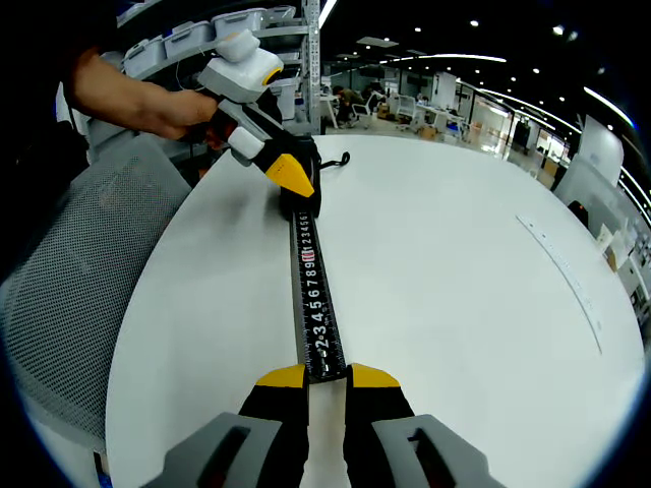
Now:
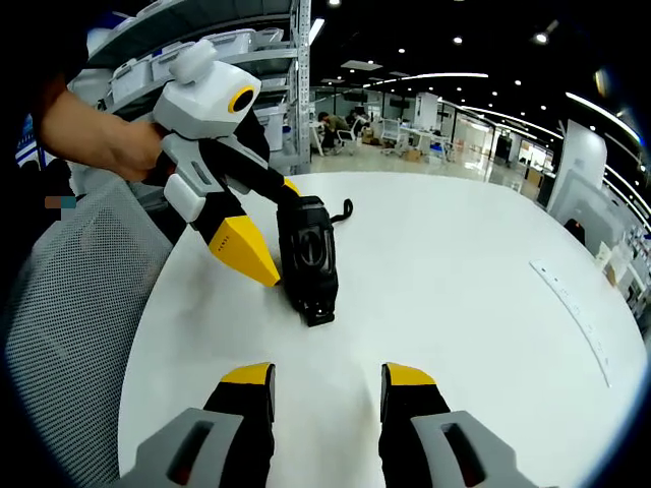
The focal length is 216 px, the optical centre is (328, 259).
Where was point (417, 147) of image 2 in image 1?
[433, 125]
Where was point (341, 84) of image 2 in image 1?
[357, 60]
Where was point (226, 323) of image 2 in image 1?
[230, 238]
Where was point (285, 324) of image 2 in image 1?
[278, 236]
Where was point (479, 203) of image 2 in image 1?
[478, 170]
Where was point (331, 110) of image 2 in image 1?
[346, 84]
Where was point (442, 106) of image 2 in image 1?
[461, 87]
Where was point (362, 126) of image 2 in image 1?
[378, 101]
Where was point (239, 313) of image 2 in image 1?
[242, 231]
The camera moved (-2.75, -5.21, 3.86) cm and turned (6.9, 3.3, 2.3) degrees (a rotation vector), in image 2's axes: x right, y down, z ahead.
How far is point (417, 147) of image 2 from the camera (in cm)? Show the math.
Same point in image 1: (433, 125)
Lens distortion: too large to triangulate
Estimated depth ≈ 375.2 cm
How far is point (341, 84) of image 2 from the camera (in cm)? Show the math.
Same point in image 1: (357, 60)
Lens distortion: too large to triangulate
Estimated depth ≈ 453.4 cm
